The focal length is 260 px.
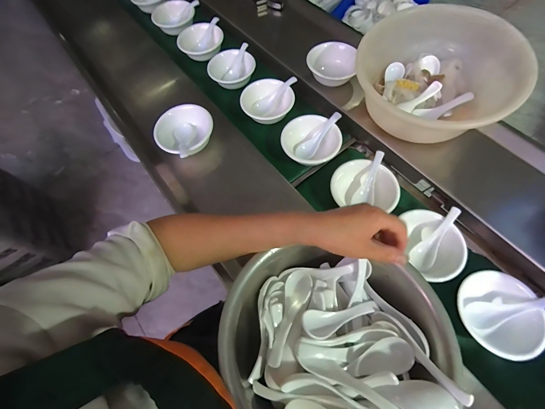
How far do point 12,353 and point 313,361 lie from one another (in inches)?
10.12

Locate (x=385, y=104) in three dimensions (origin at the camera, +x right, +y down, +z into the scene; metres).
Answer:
(0.197, -0.173, 0.456)

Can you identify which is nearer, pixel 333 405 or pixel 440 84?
pixel 333 405

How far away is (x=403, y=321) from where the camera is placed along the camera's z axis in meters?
0.321

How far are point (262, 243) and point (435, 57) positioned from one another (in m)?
0.528

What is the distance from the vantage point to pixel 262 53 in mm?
631

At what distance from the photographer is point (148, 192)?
1.571m

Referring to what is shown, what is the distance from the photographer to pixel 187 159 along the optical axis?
0.543 meters

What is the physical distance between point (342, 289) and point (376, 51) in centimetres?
46.0

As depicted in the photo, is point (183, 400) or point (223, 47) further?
point (223, 47)

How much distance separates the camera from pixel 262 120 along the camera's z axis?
56.9 cm

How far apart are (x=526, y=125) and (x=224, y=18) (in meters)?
1.820

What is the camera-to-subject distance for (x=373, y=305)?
0.346 metres

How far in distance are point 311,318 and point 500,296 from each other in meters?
0.321

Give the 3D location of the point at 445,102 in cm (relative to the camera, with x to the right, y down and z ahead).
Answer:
(33.3, -19.6, 50.6)

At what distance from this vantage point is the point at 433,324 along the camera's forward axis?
301 millimetres

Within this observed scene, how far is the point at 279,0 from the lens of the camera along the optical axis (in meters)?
0.700

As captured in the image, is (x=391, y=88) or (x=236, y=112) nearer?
(x=391, y=88)

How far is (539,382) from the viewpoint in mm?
362

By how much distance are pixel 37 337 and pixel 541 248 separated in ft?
2.184

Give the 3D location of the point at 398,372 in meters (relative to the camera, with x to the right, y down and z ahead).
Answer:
(0.141, 0.189, 0.295)

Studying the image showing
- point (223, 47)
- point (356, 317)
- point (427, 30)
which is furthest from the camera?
point (223, 47)

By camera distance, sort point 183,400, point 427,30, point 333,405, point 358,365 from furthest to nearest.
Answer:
point 427,30 > point 358,365 > point 333,405 > point 183,400
